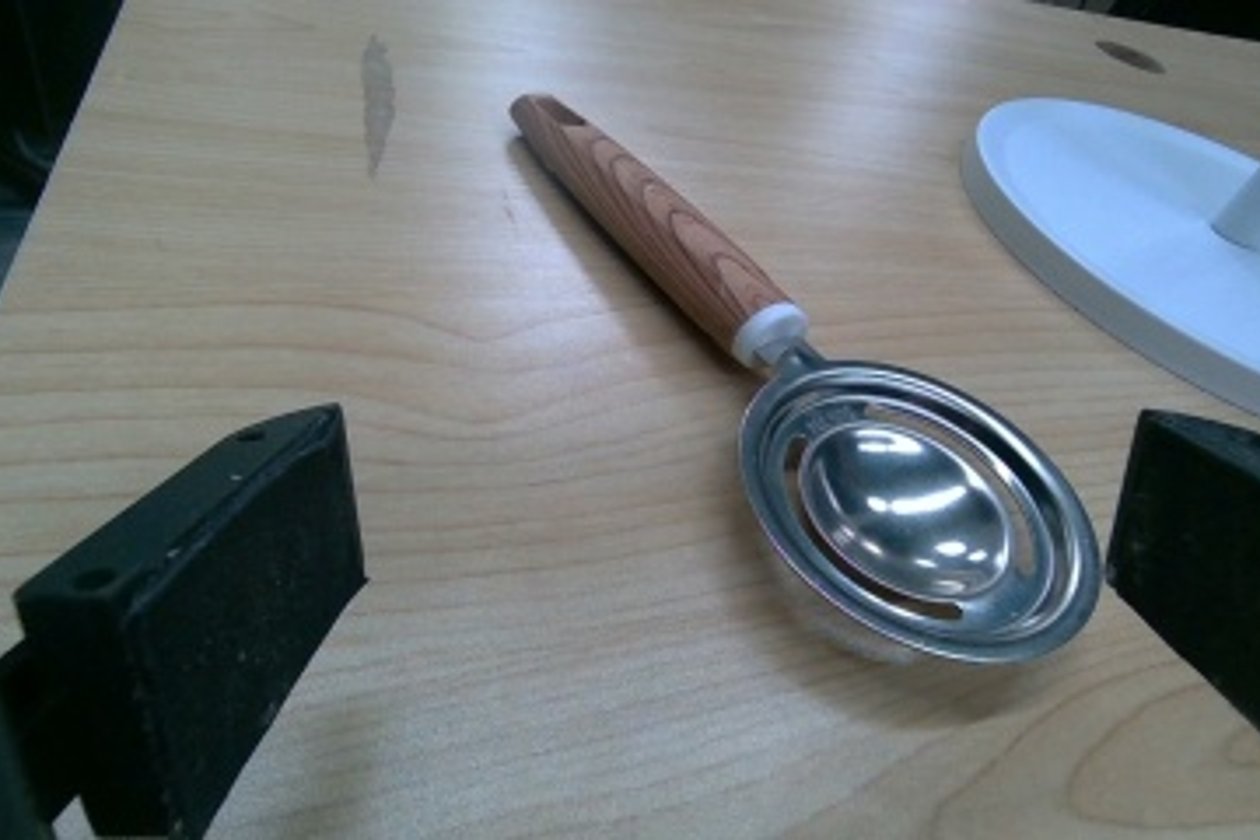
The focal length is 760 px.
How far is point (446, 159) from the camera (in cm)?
21.7
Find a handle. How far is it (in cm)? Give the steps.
Pixel: (708, 274)
Endpoints: (627, 252), (681, 198)
Size in the image = sqrt((681 - 627)^2 + (252 - 198)^2) = 76 px
Actual size: about 1.9 cm
Distance from the camera = focal length * actual size / size in the image = 760 * 1.9 / 76 = 19.0 cm
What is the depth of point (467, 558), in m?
0.132
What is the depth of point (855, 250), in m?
0.236
